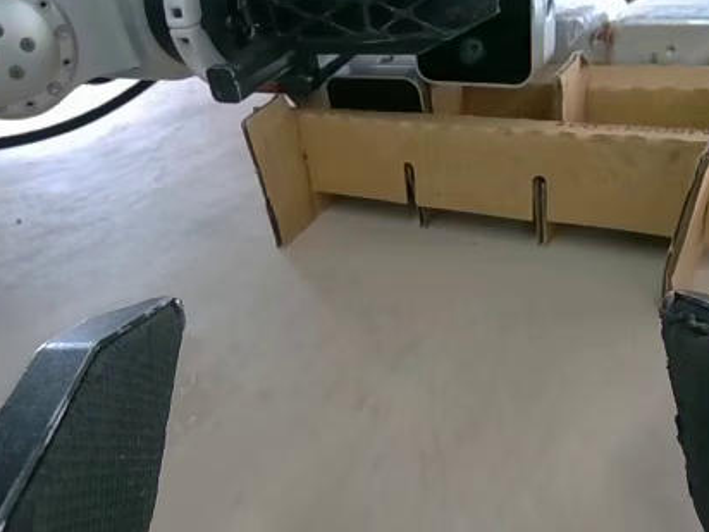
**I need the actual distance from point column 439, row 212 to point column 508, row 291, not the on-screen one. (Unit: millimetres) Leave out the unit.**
54

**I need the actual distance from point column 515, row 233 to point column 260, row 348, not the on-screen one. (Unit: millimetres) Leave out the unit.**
97

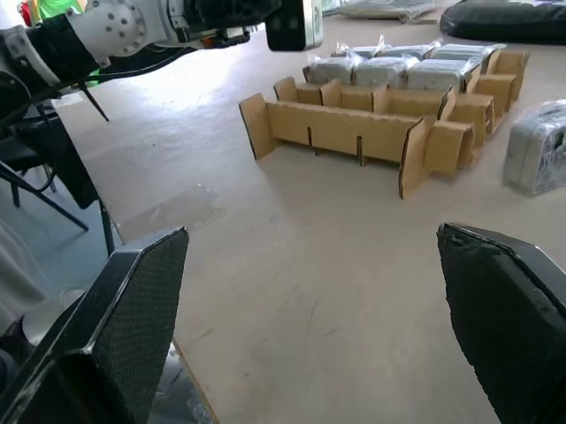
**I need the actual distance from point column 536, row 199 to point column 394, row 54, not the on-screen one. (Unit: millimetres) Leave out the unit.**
185

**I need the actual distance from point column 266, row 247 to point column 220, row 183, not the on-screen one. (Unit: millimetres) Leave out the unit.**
99

